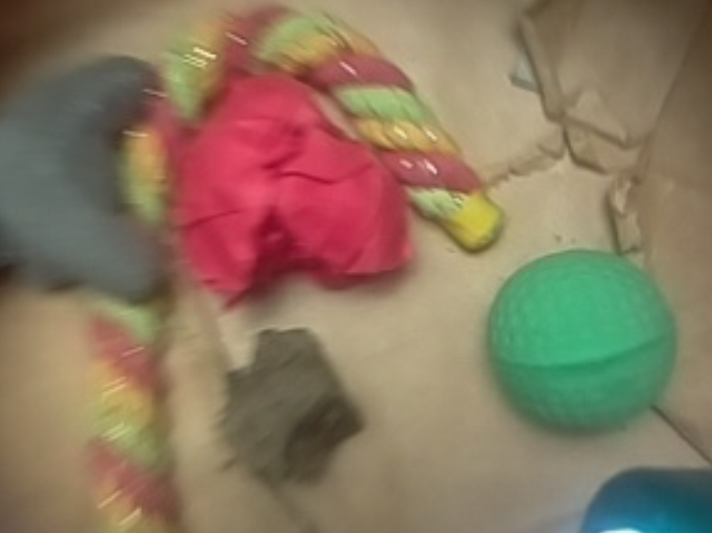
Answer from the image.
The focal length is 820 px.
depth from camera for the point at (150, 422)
19.3 cm
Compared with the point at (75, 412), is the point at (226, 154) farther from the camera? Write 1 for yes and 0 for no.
0
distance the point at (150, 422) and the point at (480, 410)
8.0 cm
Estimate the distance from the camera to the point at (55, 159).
17.5 cm
